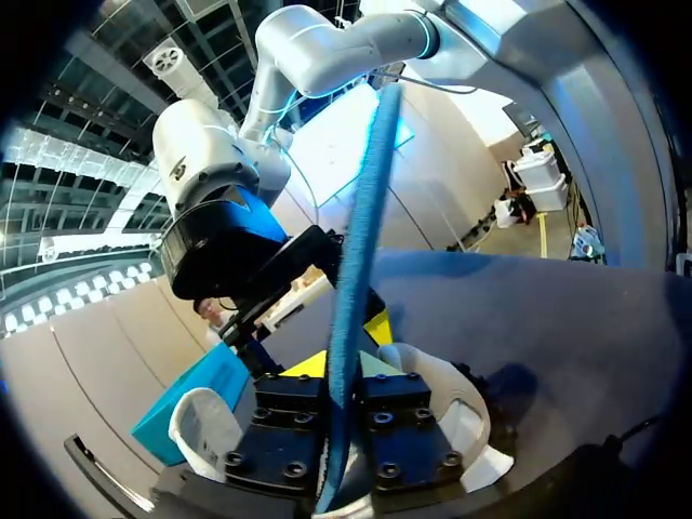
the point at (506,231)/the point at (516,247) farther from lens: the point at (506,231)
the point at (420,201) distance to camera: 210cm
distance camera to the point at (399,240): 216cm
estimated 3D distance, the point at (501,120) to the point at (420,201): 156cm
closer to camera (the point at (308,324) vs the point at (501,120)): the point at (308,324)
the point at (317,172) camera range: 180cm
